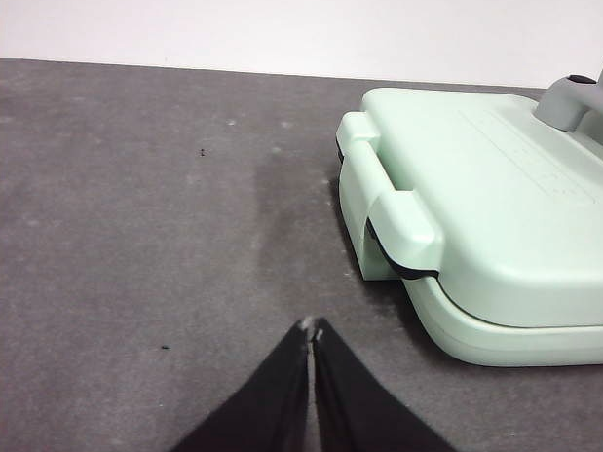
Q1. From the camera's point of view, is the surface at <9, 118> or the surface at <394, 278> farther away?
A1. surface at <9, 118>

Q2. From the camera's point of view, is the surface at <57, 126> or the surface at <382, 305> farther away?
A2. surface at <57, 126>

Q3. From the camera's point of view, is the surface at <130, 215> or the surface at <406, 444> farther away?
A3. surface at <130, 215>

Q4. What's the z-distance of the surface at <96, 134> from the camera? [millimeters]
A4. 457

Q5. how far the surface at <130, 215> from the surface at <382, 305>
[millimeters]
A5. 205

